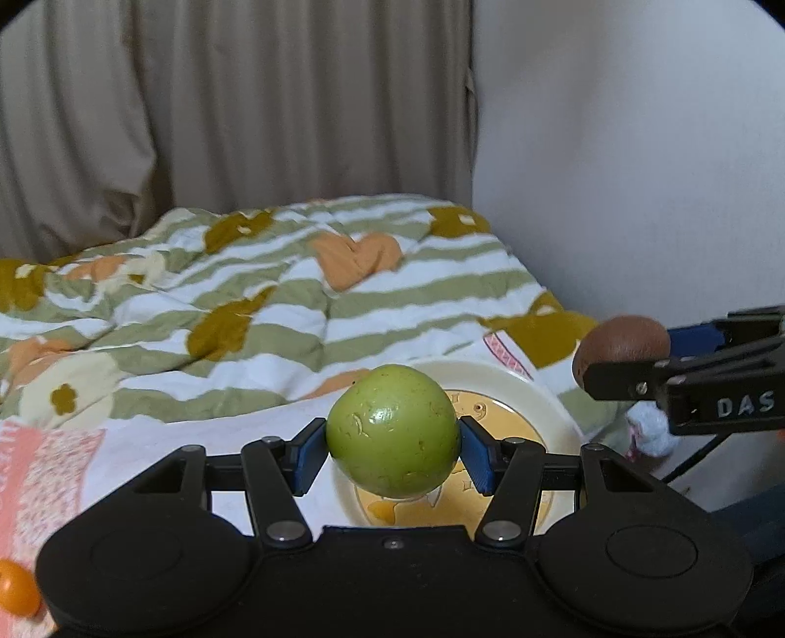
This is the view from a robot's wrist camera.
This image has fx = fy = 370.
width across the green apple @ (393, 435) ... 5cm
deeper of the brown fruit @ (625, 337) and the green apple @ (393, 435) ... the brown fruit
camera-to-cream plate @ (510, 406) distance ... 32cm
